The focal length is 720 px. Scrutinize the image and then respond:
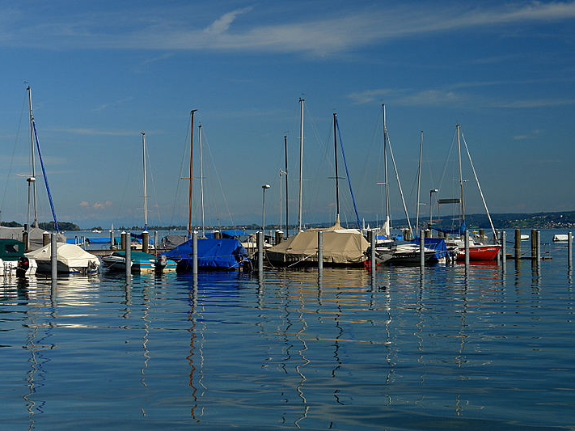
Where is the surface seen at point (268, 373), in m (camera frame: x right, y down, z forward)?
(-0.36, 3.03, 13.78)

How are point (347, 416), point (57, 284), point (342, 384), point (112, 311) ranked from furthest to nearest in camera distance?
point (57, 284) > point (112, 311) > point (342, 384) > point (347, 416)

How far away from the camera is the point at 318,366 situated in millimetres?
14350

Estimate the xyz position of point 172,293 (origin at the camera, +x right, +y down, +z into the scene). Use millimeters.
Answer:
(-4957, 3387, 30891)

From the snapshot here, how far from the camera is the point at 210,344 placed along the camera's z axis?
56.3ft

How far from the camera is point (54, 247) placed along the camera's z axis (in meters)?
35.1

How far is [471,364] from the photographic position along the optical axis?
14.5 meters

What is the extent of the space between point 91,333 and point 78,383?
623 centimetres

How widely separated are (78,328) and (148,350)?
449 centimetres

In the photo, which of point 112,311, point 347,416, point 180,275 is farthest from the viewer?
point 180,275

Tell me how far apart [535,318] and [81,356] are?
13743 millimetres

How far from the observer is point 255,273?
44201mm

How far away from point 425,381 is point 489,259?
47.0 m

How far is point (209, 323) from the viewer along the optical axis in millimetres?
21072

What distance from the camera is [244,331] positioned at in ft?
63.2

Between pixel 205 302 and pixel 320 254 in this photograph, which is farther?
pixel 320 254

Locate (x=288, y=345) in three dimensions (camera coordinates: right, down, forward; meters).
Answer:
(0.02, 3.08, 16.95)

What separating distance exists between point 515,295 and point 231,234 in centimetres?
4756

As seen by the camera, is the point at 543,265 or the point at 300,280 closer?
the point at 300,280

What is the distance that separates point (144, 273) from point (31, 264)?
6.63m

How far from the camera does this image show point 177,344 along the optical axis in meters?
17.2

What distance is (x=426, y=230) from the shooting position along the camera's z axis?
78.5m

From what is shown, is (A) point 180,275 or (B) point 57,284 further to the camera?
(A) point 180,275
